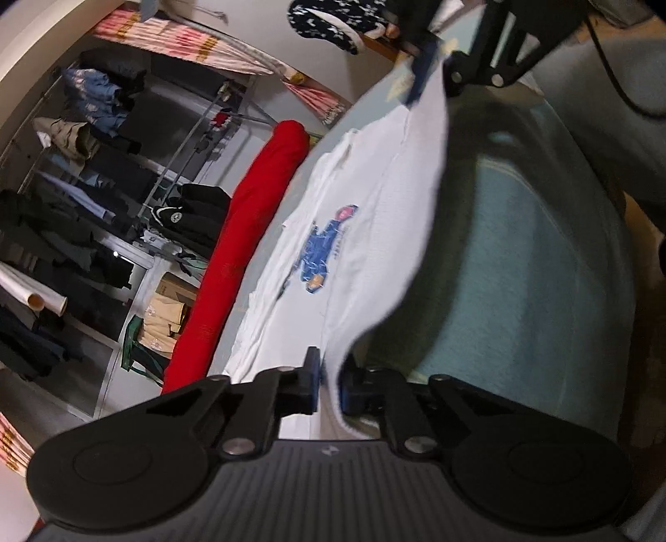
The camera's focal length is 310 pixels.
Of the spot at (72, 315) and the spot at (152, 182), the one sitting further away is the spot at (152, 182).
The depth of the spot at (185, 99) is 2.44m.
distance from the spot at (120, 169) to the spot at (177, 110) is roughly 0.86m
